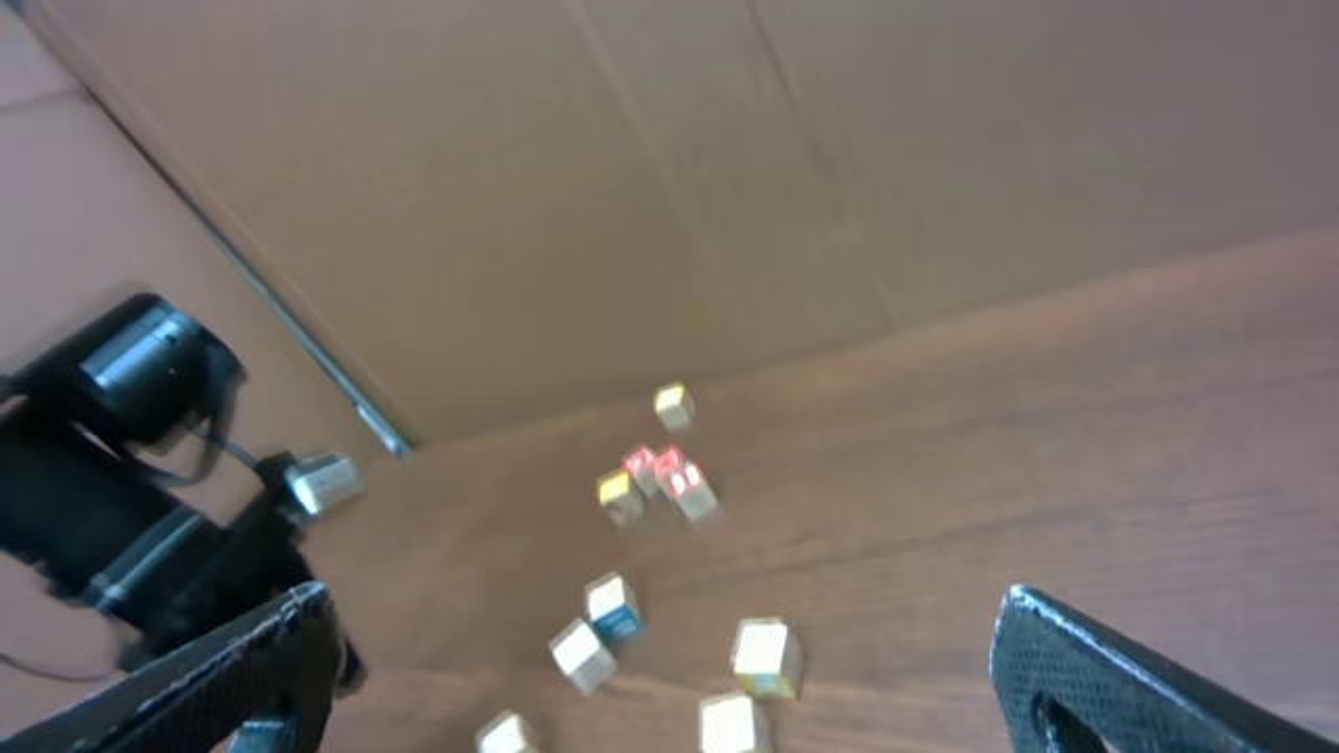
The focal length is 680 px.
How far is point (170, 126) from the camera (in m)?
0.87
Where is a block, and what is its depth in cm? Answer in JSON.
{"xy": [764, 657], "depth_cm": 40.2}
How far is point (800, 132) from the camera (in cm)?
58.5
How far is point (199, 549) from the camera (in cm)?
32.6
